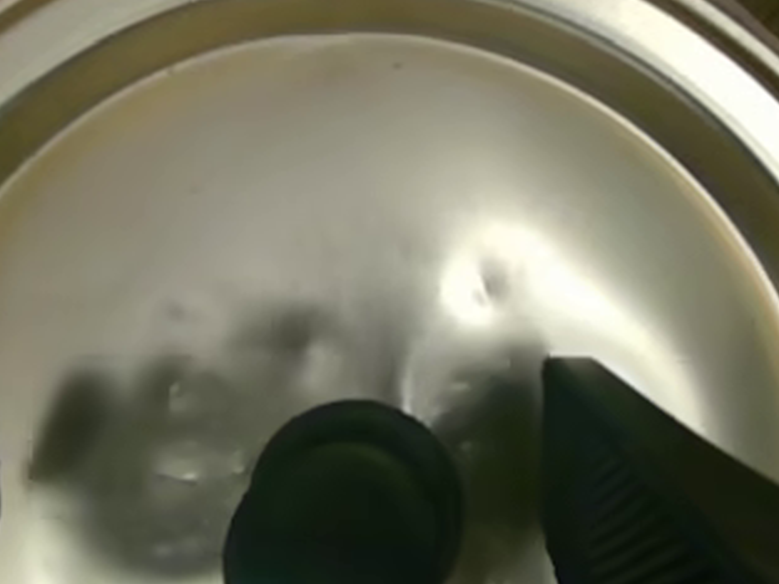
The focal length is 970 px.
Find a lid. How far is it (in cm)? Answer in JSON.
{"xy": [277, 160], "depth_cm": 13.8}
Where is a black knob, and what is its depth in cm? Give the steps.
Position in the image: (342, 540)
Edge pixels: (249, 492), (444, 581)
Span in the image = sqrt((444 - 249)^2 + (581 - 492)^2) = 214 px
Actual span ≈ 2.3 cm
Distance = focal length * actual span / span in the image = 970 * 2.3 / 214 = 10.4 cm
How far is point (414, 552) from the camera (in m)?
0.101
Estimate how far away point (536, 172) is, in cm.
13.6
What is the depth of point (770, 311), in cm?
13.3
